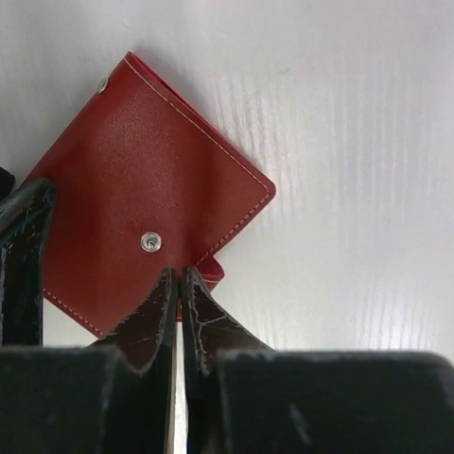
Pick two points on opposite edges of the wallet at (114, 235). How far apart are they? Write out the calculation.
Physical size ≈ 10.5 cm
Edge pixels: (56, 305), (209, 124)
Size in the image = √((209 − 56)² + (305 − 124)²) = 237 px
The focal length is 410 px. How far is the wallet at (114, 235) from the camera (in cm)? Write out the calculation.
Depth = focal length × physical size ÷ size in the image = 410 × 10.5 ÷ 237 = 18.2 cm
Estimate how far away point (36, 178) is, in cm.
16.2
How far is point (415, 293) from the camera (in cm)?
20.1
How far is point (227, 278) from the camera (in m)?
0.196
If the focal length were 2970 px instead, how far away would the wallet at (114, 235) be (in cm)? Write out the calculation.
Depth = focal length × physical size ÷ size in the image = 2970 × 10.5 ÷ 237 = 131.6 cm
